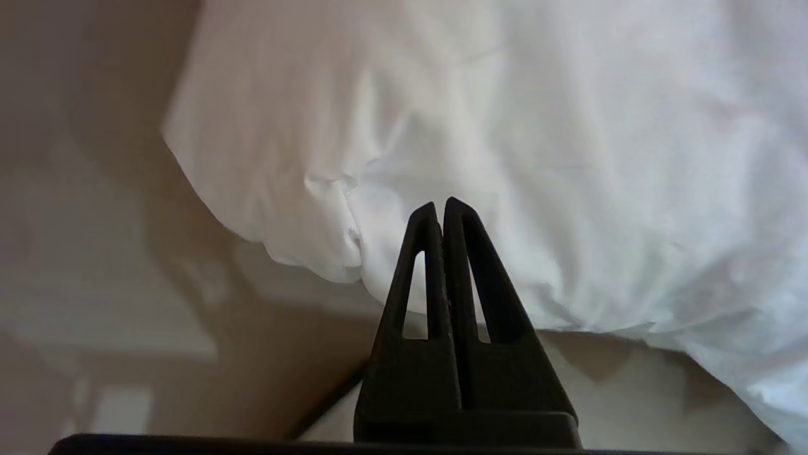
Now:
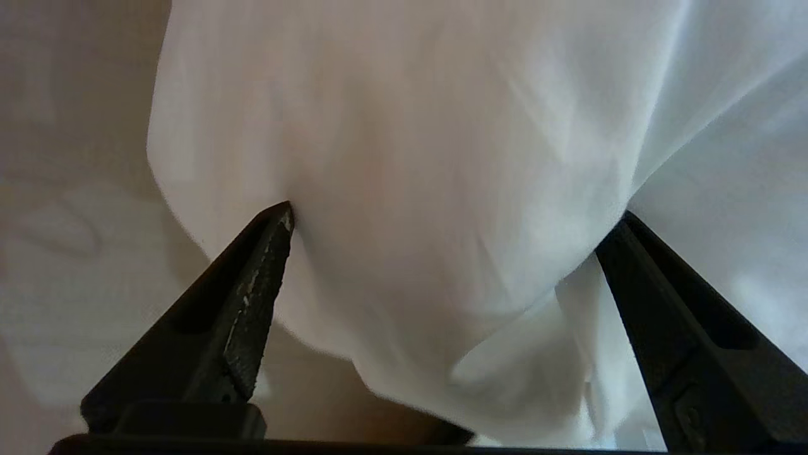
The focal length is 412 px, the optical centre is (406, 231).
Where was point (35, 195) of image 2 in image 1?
[52, 179]
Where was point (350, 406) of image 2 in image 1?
[290, 377]
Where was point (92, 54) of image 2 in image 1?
[114, 77]
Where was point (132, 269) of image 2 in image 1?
[122, 245]
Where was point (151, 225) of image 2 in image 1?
[142, 212]
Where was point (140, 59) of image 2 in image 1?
[150, 84]
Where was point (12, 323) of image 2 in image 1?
[19, 276]
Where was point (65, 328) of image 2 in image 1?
[61, 286]
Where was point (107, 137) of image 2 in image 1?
[116, 140]
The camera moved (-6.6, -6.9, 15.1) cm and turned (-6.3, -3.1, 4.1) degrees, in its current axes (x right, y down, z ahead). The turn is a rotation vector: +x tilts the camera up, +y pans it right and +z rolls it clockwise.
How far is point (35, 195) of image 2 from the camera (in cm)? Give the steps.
Same point in image 1: (52, 179)
Lens distortion: too large to triangulate
Depth by eye ≈ 49.8 cm
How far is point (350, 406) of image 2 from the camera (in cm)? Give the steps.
Same point in image 1: (290, 377)
Lens distortion: small
Corrected for the turn = (290, 377) rotated by (6.3, 3.1, -4.1) degrees = (326, 333)
Parallax in y = 333 - 406 = -73 px
Pixels from centre = 333 - 231 = 102 px
Depth = (focal length × move down - pixels from centre × move ahead) / parallax = (412 × (-6.9) - 102 × 15.1) / (-73) = (-2842.8 - 1540.2) / (-73) = -4383 / (-73) = 60.0 cm
